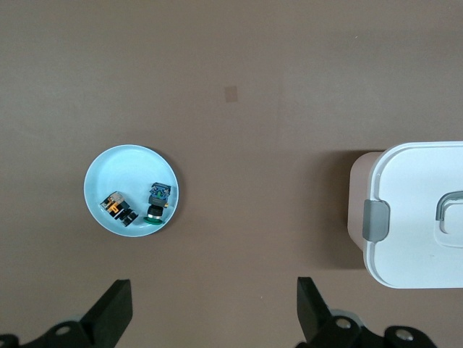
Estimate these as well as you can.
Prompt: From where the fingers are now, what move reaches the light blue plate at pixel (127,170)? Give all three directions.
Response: Move the gripper 20.1 centimetres to the left, 4.2 centimetres up and 39.5 centimetres forward.

